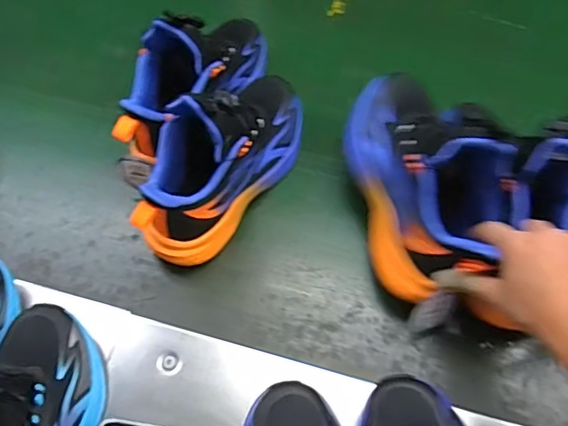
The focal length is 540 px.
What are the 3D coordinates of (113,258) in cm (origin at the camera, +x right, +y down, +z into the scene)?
(-17.4, 4.6, 55.8)

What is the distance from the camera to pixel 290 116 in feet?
1.972

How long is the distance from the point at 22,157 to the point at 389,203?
0.431 metres

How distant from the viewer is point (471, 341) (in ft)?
1.687

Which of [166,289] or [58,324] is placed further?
[166,289]

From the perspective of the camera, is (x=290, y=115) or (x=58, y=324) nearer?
(x=58, y=324)

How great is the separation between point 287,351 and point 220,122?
0.723ft

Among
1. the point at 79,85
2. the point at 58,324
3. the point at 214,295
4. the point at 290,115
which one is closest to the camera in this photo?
the point at 58,324

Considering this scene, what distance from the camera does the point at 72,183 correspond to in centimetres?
61.6

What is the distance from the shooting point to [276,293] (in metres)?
0.538

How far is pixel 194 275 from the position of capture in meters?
0.551

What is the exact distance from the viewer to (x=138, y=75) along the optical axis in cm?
56.1

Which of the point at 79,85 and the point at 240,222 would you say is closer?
the point at 240,222

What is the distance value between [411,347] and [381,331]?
31mm

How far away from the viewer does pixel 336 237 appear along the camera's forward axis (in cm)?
57.0

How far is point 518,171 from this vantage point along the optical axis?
1.469 feet

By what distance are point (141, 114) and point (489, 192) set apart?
1.065ft

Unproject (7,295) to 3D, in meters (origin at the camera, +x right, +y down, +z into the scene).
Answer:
(-0.246, 0.074, 0.487)

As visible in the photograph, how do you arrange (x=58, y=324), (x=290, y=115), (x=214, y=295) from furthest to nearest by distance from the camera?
(x=290, y=115) > (x=214, y=295) > (x=58, y=324)

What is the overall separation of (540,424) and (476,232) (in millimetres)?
179

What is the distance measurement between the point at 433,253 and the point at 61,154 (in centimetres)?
43.6

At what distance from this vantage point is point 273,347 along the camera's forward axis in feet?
1.696

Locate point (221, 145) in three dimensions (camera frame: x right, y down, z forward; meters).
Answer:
(-0.056, -0.061, 0.488)
